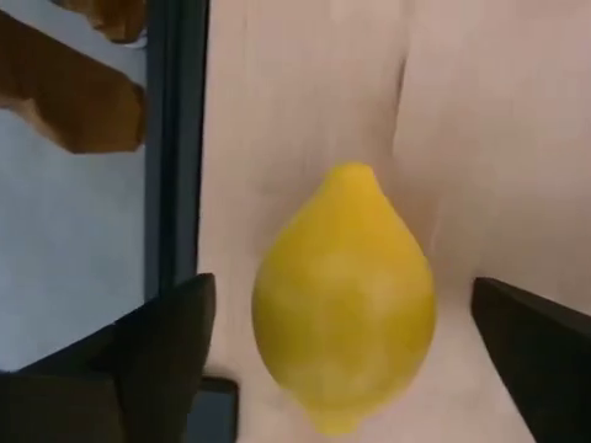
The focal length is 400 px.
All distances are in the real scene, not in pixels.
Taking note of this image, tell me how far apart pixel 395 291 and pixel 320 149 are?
0.145 feet

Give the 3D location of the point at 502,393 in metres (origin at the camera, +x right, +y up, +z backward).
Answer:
(0.057, -0.047, -0.108)

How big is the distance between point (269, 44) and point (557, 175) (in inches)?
3.11

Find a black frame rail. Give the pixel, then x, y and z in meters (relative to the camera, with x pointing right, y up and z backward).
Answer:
[176,137], at (-0.035, 0.025, -0.119)

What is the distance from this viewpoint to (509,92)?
0.305 feet

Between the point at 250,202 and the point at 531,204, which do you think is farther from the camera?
the point at 250,202

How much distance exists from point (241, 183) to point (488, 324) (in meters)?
0.076

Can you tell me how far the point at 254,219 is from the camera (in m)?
0.118

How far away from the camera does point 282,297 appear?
0.289 feet

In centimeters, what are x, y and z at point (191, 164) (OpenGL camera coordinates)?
(-3.1, 1.7, -11.9)

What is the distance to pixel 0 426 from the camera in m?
0.039

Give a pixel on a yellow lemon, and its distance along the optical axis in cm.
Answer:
(342, 263), 8.4 cm

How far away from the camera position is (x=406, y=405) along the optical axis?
117 mm

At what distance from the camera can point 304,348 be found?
0.283 ft

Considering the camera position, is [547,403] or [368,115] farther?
[368,115]

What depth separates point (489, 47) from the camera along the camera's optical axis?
92 millimetres

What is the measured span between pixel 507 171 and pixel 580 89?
0.91 inches

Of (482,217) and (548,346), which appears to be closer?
(548,346)

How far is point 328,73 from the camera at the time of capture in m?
0.103
